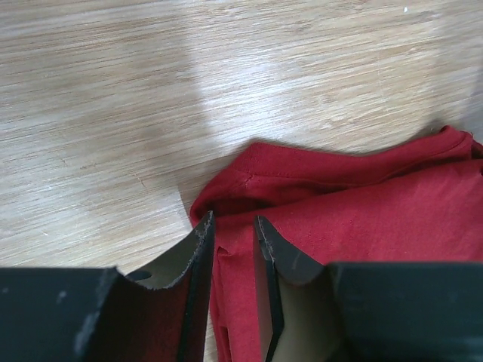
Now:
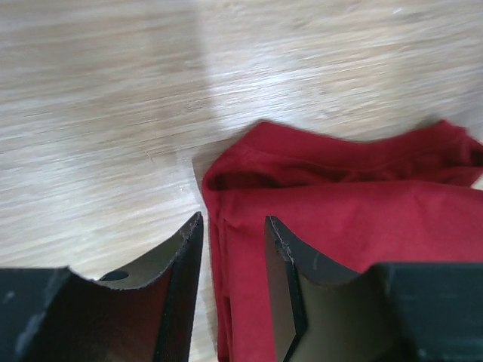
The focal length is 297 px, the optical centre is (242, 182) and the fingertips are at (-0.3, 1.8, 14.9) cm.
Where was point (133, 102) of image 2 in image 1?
[119, 120]
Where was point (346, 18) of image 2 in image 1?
[353, 19]
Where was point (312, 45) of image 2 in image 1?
[316, 50]
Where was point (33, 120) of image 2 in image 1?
[1, 146]
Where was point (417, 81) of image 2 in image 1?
[426, 84]
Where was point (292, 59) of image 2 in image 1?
[295, 66]
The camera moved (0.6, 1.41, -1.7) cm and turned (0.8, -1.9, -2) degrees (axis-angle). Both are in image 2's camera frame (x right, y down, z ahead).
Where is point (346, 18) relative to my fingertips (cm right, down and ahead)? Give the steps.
Match in image 1: (353, 19)
Lens distortion: small
Without the rotation = (353, 19) rotated by (-0.8, 1.9, 2) degrees = (369, 26)
Disparity in x = 369 - 346 = 23 px
Pixels from centre = 369 - 242 = 127 px
Depth = (focal length * move right - pixels from centre * move ahead) / disparity = (297 * 0.6 - 127 * (-1.7)) / 23 = (178.2 - (-215.9)) / 23 = 394.1 / 23 = 17.1 cm
Right of the camera: about 6.1 cm
Down from the camera: about -9.6 cm
Offset = (right, down, depth) - fingertips = (6.1, -9.6, 17.1) - (-0.3, 1.8, 14.9) = (6.4, -11.4, 2.2) cm
Between the fingers? no
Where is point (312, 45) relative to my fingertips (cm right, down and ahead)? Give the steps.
Match in image 1: (316, 50)
Lens distortion: small
Without the rotation = (316, 50) rotated by (-0.8, 1.9, 2) degrees = (331, 57)
Disparity in x = 331 - 312 = 19 px
Pixels from centre = 331 - 242 = 89 px
Depth = (focal length * move right - pixels from centre * move ahead) / disparity = (297 * 0.6 - 89 * (-1.7)) / 19 = (178.2 - (-151.3)) / 19 = 329.5 / 19 = 17.3 cm
Right of the camera = (x - centre x) * depth / focal length = (312 - 242) * 17.3 / 297 = 4.1 cm
Down from the camera = (y - centre y) * depth / focal length = (45 - 182) * 17.3 / 297 = -8.0 cm
Offset = (right, down, depth) - fingertips = (4.1, -8.0, 17.3) - (-0.3, 1.8, 14.9) = (4.4, -9.8, 2.4) cm
Between the fingers? no
